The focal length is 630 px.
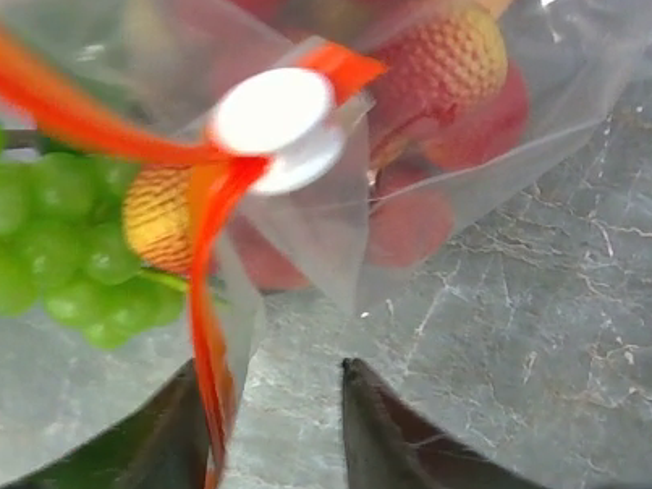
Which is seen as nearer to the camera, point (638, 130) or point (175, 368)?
point (638, 130)

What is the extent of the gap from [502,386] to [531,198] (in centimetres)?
7.1

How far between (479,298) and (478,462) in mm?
162

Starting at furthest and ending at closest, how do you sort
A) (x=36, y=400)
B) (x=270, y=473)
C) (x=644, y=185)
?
(x=36, y=400)
(x=270, y=473)
(x=644, y=185)

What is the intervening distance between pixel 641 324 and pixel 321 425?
0.126m

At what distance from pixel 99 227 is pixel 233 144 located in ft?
0.321

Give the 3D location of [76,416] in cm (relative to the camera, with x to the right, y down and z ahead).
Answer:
(-11.9, 8.2, 28.9)

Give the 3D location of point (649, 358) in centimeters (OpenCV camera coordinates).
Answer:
(11.4, 4.1, 22.7)

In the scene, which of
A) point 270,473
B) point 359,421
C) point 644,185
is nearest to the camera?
point 359,421

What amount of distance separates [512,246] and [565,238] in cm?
1.9

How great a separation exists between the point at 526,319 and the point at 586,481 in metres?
0.063

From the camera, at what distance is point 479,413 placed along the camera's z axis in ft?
0.792

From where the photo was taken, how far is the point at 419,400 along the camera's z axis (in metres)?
0.247

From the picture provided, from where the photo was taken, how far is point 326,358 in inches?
10.15

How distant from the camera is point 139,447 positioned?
88mm

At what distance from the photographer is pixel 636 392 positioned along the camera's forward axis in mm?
228

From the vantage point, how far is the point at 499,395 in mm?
240

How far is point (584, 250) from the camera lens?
0.769 feet

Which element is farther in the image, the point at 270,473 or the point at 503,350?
the point at 270,473

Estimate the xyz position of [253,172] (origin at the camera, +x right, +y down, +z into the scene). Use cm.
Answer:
(-0.9, -0.9, 8.1)

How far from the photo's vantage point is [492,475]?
0.081 meters

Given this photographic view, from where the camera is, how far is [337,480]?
10.03 inches
